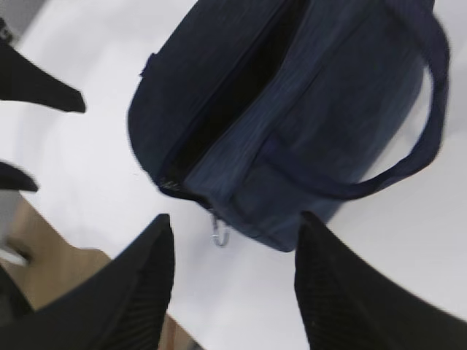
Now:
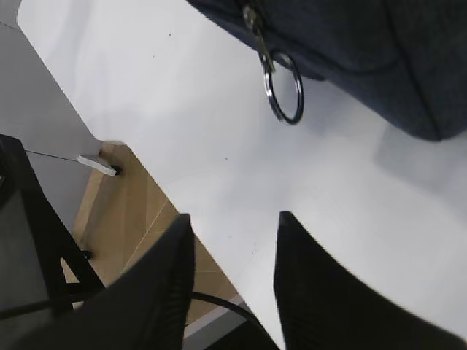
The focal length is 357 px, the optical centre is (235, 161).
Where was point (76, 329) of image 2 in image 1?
on the gripper
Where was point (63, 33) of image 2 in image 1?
out of view
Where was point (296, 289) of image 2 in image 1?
on the gripper
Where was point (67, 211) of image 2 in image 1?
out of view
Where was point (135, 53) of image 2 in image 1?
[74, 141]
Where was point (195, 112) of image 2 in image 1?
[127, 198]
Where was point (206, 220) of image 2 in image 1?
hidden
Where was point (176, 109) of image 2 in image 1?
[111, 192]
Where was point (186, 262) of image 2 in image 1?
on the gripper
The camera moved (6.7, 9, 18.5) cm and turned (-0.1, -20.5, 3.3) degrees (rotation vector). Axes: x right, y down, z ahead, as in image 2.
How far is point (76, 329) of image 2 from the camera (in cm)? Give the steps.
Match in image 1: it moves with the camera, so can't triangulate
Depth by eye ≈ 6.1 cm
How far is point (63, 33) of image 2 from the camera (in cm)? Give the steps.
Match in image 1: out of view, so can't triangulate
Depth by eye ≈ 50.2 cm
